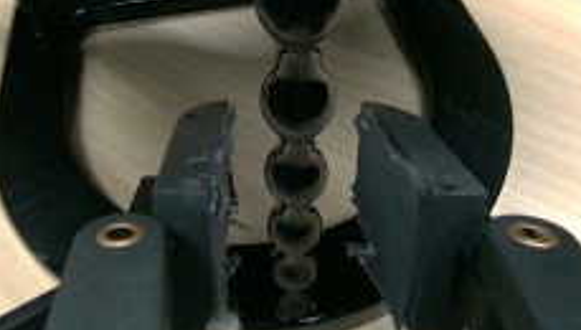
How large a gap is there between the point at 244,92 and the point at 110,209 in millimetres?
99

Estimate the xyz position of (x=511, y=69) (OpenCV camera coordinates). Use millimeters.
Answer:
(123, -54, 313)

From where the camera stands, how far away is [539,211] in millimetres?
263

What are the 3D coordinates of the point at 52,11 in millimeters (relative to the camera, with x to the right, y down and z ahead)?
(-145, -93, 317)

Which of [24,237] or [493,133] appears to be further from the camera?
[493,133]

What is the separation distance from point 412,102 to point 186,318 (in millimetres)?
236

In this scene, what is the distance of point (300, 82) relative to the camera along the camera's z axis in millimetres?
98

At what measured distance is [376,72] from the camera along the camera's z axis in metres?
0.310

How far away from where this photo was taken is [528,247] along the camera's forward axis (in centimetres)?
7.2

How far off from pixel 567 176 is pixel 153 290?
25.8 cm

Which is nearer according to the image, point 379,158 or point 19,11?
point 379,158

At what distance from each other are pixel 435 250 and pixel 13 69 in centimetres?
27.9

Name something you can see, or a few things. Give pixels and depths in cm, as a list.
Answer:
- beaded black post (295, 115): 10.5 cm

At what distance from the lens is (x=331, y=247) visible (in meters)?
0.234

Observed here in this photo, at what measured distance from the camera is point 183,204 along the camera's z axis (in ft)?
0.251

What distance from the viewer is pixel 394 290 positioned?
0.091m

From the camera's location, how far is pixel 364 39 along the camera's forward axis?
1.067 feet

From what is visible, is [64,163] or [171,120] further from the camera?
[171,120]
